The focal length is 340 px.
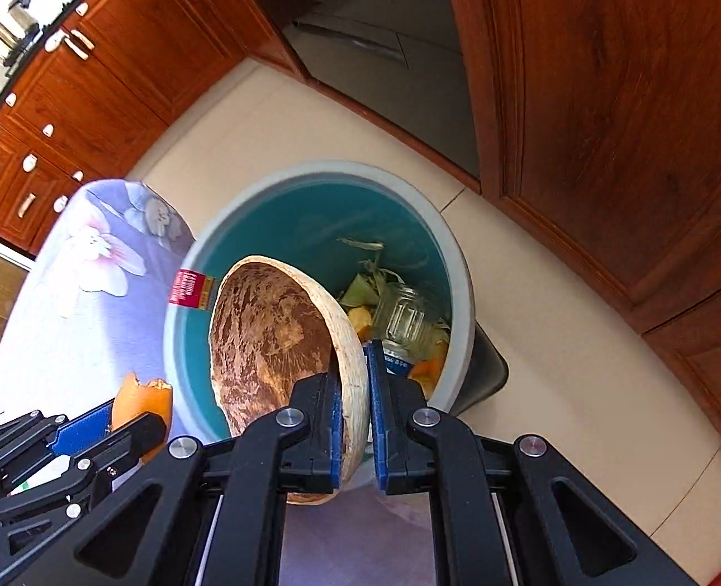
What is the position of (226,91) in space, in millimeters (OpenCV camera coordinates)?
(-539, -792, 1125)

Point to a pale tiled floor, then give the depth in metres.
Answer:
[556, 353], 0.525 metres

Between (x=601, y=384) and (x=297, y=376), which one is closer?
(x=297, y=376)

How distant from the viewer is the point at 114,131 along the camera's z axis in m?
0.940

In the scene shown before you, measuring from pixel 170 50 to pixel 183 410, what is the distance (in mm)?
1265

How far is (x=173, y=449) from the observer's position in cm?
6.4

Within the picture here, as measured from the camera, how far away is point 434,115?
1.602ft

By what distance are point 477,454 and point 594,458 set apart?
597mm

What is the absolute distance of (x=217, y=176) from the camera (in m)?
0.975

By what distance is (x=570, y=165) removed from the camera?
1.020 ft

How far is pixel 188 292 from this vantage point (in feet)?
0.876

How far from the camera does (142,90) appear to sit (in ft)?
2.973

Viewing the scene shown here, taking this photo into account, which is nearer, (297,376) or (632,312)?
(297,376)

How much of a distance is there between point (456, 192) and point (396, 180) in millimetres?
506

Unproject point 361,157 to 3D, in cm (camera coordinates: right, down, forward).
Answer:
(0.3, -32.8, 79.0)

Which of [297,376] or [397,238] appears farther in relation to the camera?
[397,238]

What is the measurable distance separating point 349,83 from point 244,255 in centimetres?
55.5

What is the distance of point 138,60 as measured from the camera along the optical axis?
2.661 ft
